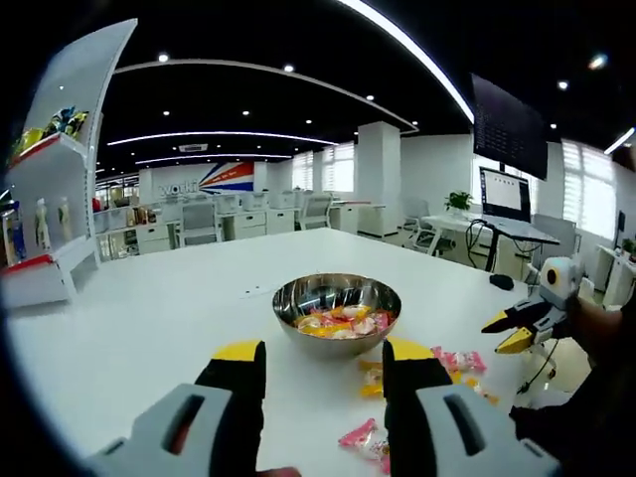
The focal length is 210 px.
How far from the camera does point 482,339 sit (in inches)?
11.55

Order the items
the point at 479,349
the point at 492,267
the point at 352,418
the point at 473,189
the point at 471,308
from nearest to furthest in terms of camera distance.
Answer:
the point at 352,418
the point at 479,349
the point at 471,308
the point at 492,267
the point at 473,189

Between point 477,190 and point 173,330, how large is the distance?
509.8cm

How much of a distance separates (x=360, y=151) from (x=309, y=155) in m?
2.296

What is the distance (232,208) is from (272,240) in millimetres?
1483

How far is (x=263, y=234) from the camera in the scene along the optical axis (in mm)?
2504

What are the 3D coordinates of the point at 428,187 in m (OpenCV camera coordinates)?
(2.483, -1.306, 4.449)

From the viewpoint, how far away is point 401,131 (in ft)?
14.440

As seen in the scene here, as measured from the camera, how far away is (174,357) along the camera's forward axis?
247mm

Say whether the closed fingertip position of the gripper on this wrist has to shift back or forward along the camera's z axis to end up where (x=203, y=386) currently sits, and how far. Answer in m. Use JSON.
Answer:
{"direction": "back", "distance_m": 0.071}

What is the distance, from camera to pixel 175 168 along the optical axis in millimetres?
5403

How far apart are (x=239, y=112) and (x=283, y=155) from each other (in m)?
2.701

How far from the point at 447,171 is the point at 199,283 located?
5066mm

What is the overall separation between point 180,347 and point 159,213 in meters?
2.182

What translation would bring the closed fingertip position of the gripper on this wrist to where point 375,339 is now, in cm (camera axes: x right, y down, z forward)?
(6.7, 7.3, 11.7)

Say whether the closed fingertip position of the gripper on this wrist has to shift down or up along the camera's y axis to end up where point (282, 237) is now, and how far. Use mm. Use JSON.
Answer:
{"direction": "up", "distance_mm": 78}

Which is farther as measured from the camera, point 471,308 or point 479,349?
point 471,308

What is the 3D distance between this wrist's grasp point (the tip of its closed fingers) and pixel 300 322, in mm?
216

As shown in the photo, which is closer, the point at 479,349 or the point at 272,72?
the point at 479,349

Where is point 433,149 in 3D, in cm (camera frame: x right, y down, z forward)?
(262.4, -222.4, 420.1)

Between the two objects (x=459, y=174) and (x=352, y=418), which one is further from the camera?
(x=459, y=174)

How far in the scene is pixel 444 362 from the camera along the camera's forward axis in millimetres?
254

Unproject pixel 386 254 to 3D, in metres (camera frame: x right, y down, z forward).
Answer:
(0.251, 0.052, 0.832)

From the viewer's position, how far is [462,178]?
3797 millimetres

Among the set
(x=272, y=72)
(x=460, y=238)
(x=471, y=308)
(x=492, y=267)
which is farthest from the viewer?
(x=460, y=238)

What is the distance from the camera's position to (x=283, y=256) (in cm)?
79.2

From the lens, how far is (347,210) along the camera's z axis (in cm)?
318.3
